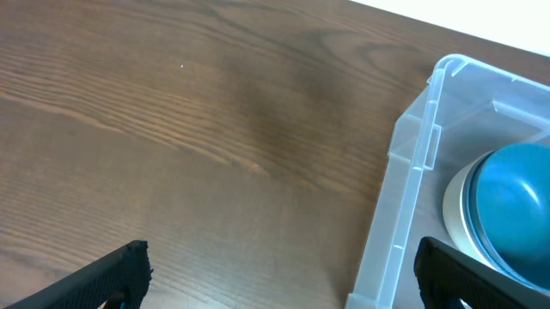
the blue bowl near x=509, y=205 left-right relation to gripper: Right.
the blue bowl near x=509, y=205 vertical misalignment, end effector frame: Down 0.154 m.
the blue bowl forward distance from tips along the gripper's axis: 0.236 m.
